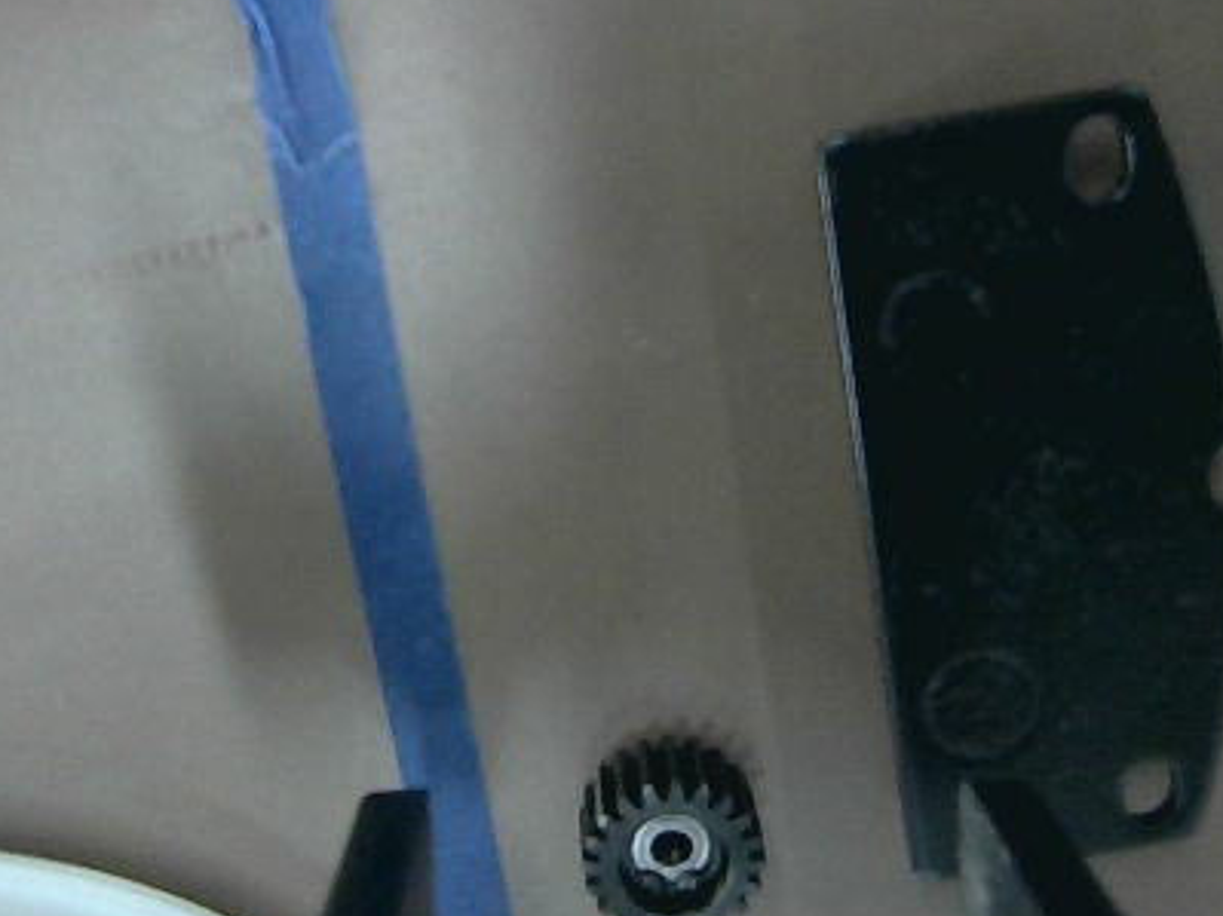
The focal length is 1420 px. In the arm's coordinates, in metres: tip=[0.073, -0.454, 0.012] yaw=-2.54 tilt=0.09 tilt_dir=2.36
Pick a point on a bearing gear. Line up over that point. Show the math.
Bearing gear: pixel (672, 844)
Going straight down, the gripper lands at: (686, 824)
Error right in the image ~ -0.001 m
Error up in the image ~ -0.004 m
Image right, in the arm's axes = (cos(yaw), sin(yaw)) = (cos(-2.54), sin(-2.54)) = (-0.824, -0.566)
Image up, in the arm's axes = (-sin(yaw), cos(yaw)) = (0.566, -0.824)
Move = error right * image right + error up * image up = -0.001 * (-0.824, -0.566) + (-0.004) * (0.566, -0.824) = (-0.001, 0.004) m
Goal = tip + move = (0.073, -0.454) + (-0.001, 0.004) = (0.072, -0.450) m
Distance to move = sqrt((-0.001)**2 + 0.004**2) = 0.004 m
Lined up to begin with (within 0.02 m)? 0.004 < 0.02, so yes
